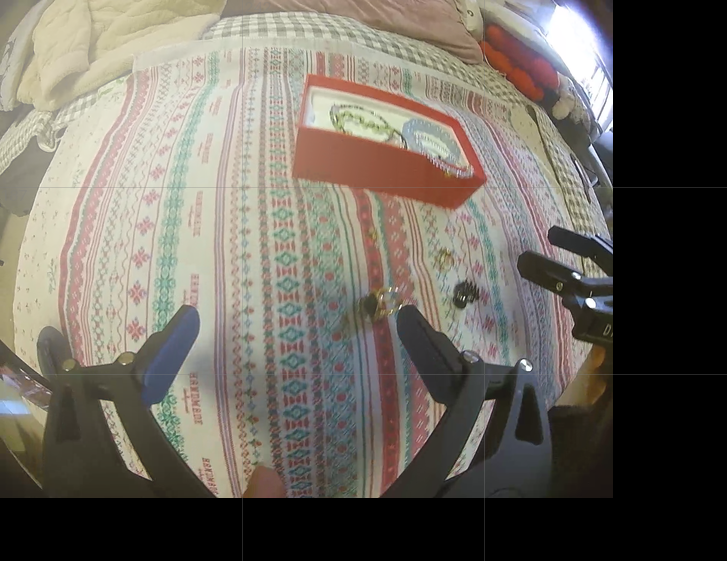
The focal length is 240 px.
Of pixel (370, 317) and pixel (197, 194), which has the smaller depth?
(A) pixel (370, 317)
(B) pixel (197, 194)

(A) pixel (370, 317)

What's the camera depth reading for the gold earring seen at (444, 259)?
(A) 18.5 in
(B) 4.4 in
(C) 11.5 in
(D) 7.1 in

(D) 7.1 in

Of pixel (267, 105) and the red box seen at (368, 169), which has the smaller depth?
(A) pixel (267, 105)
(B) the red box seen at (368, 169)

(B) the red box seen at (368, 169)

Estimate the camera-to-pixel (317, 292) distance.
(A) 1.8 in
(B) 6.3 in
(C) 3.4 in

(B) 6.3 in

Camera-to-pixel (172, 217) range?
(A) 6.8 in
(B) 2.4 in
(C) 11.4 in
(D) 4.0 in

(A) 6.8 in

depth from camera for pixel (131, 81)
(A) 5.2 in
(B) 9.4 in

(B) 9.4 in

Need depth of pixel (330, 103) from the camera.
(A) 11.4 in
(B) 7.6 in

(B) 7.6 in

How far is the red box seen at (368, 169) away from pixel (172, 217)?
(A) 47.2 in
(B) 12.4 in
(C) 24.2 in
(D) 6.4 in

(D) 6.4 in

